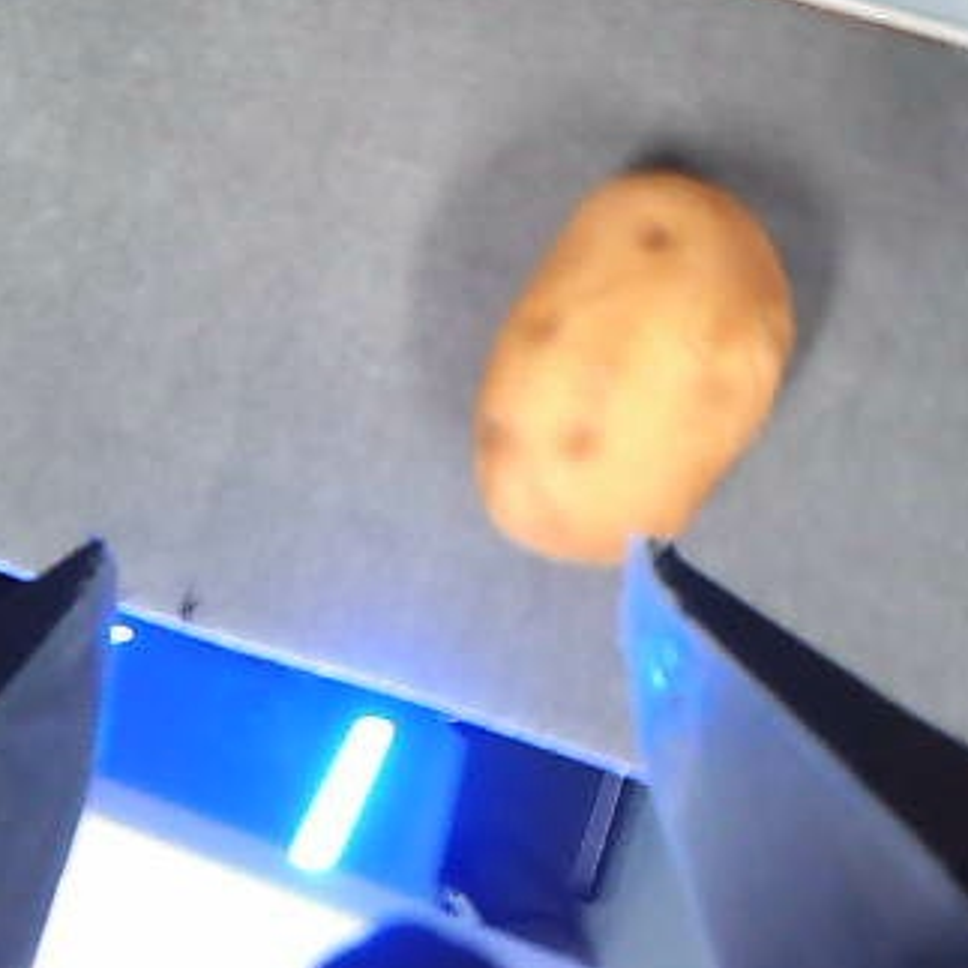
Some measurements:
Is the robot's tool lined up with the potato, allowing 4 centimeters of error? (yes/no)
no
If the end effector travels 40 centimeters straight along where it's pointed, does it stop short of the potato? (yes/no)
no
